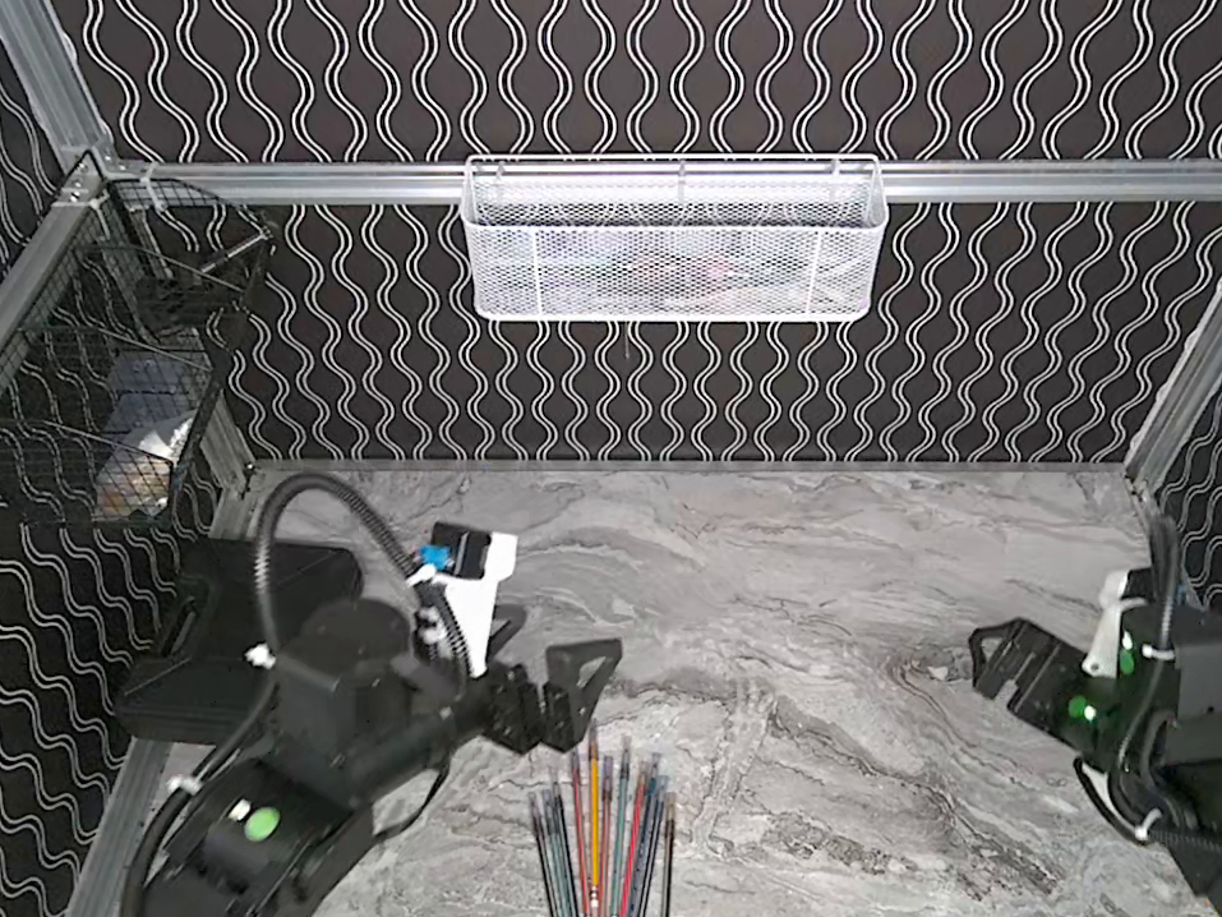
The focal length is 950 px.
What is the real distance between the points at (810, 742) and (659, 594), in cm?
24.2
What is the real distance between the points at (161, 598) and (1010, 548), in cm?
100.8
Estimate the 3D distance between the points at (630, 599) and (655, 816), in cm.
27.6
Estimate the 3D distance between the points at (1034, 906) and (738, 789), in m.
0.291
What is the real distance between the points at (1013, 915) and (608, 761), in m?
0.405
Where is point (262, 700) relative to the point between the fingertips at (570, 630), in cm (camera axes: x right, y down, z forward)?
-15.4, 2.7, -17.7
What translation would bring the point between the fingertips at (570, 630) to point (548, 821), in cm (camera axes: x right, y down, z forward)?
-3.9, 20.1, 23.3
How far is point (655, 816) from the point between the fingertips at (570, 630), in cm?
31.3
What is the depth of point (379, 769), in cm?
55.0
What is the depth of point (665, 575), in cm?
112.5
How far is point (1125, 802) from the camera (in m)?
0.581
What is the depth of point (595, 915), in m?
0.871
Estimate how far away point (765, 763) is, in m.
0.971
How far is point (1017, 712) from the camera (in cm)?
70.7
